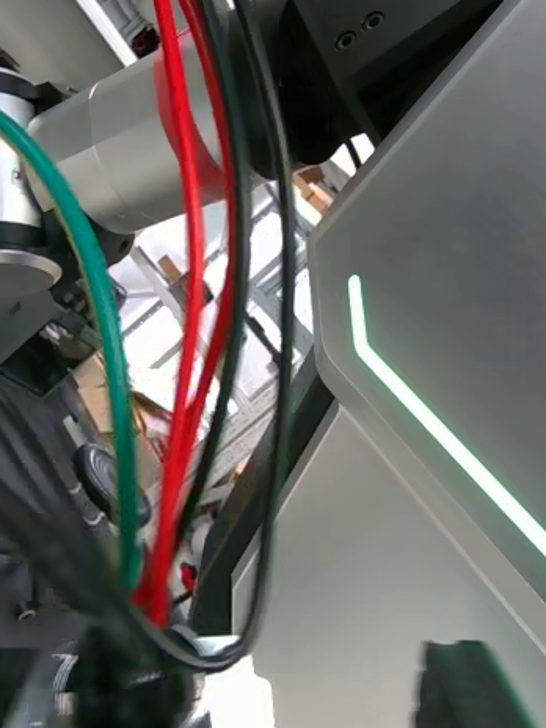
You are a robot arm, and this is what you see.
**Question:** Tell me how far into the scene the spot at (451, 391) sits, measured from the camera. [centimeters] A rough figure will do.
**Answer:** 15 cm

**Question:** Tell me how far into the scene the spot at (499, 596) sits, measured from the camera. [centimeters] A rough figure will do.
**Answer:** 14 cm

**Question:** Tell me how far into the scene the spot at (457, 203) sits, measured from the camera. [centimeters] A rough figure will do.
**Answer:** 16 cm

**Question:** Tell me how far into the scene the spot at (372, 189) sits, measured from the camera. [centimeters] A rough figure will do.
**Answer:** 17 cm

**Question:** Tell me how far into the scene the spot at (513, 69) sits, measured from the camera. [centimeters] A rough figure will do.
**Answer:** 16 cm

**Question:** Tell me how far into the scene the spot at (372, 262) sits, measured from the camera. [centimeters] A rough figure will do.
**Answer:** 17 cm

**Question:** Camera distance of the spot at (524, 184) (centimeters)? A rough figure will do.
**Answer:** 15 cm

